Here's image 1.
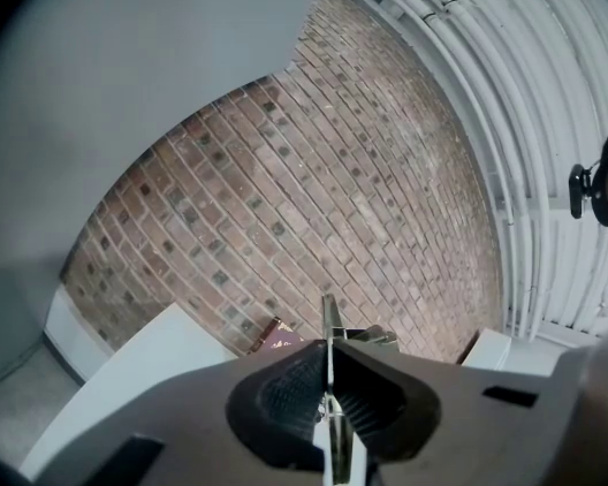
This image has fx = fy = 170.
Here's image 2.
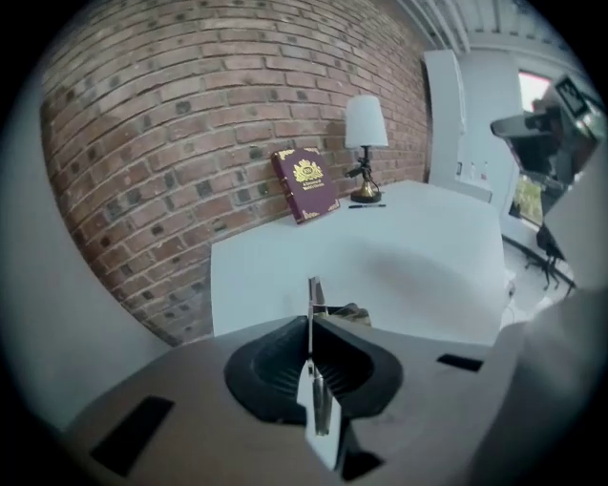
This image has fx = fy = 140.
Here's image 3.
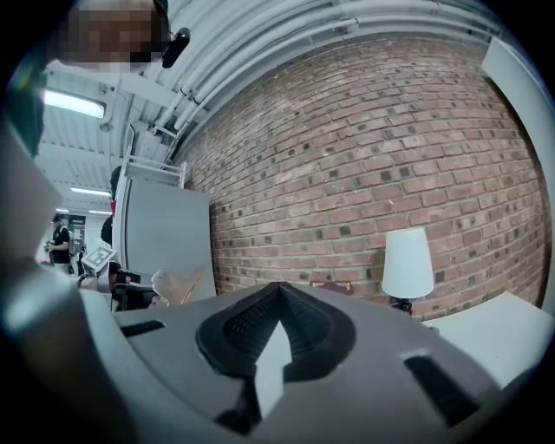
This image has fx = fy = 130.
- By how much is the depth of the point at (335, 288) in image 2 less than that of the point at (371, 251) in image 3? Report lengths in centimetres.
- 18.4 cm
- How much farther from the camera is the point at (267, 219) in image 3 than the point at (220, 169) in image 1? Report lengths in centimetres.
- 17.0 cm
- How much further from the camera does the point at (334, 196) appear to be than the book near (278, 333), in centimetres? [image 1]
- 7.9 cm
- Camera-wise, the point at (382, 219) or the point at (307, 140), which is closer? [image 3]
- the point at (382, 219)
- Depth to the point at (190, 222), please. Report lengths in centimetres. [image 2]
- 35.6 cm
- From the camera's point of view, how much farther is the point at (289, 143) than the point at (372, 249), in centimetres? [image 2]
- 11.2 cm
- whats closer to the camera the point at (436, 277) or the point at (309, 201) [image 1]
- the point at (309, 201)
